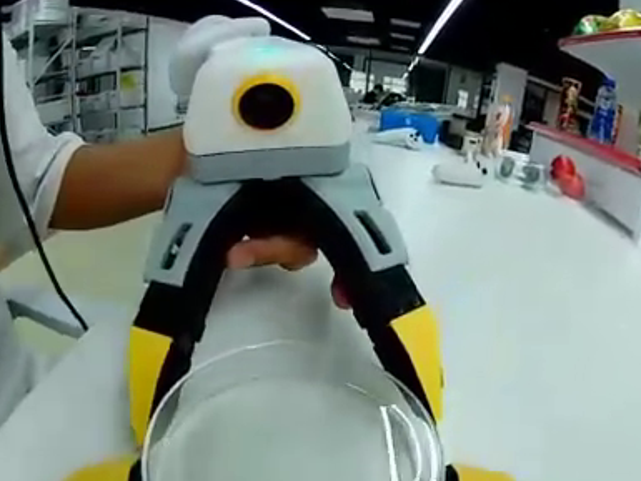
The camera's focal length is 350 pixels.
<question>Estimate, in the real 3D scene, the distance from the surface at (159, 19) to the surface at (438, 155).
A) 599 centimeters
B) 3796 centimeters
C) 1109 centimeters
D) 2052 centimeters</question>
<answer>A)</answer>
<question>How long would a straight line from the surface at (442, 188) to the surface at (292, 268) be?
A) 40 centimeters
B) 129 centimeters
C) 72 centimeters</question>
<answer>A)</answer>
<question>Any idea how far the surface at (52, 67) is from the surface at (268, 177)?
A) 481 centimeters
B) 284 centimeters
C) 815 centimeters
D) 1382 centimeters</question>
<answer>A)</answer>
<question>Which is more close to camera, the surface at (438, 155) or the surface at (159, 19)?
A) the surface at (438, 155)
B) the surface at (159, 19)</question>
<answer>A)</answer>
